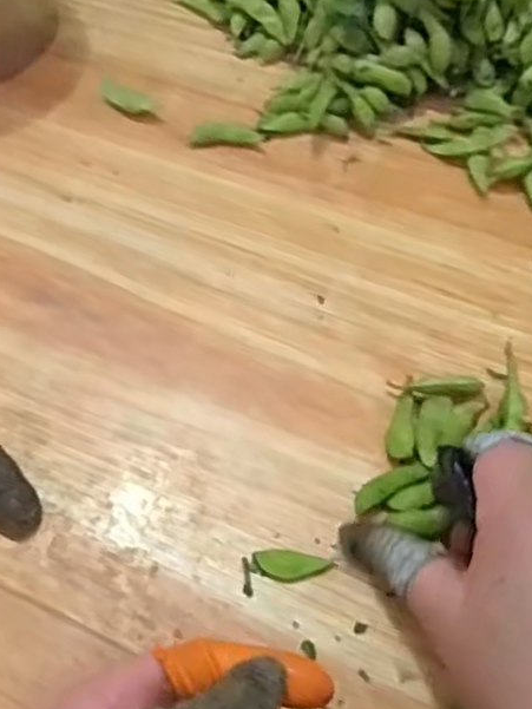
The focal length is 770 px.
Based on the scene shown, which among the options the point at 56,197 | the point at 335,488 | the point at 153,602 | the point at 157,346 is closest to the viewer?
the point at 153,602

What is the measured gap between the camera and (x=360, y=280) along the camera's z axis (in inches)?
15.81

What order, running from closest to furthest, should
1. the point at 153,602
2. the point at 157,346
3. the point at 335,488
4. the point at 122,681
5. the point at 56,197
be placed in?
1. the point at 122,681
2. the point at 153,602
3. the point at 335,488
4. the point at 157,346
5. the point at 56,197

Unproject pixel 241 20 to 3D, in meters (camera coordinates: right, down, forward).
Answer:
(-0.018, -0.203, 0.504)

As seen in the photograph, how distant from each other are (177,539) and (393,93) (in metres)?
0.286

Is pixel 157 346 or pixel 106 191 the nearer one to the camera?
pixel 157 346

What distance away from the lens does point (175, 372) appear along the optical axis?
369mm

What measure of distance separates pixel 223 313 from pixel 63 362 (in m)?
0.083

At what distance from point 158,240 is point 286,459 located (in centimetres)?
14.4

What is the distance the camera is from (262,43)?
19.61 inches

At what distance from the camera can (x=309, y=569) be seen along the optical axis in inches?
12.30

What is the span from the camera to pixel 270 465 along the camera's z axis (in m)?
0.343

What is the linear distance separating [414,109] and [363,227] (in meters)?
0.096

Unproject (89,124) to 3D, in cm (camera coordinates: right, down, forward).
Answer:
(-10.6, -13.6, 46.6)

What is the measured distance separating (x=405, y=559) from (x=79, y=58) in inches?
14.94

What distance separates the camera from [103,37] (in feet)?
1.670

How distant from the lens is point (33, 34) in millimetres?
497

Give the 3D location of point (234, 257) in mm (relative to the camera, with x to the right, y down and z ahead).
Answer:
(-17, -49, 408)

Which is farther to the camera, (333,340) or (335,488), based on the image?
(333,340)

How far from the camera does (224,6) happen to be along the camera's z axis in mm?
510

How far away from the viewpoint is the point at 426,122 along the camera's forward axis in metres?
0.467

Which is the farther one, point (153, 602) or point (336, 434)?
point (336, 434)

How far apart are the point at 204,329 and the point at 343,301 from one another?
0.229 ft
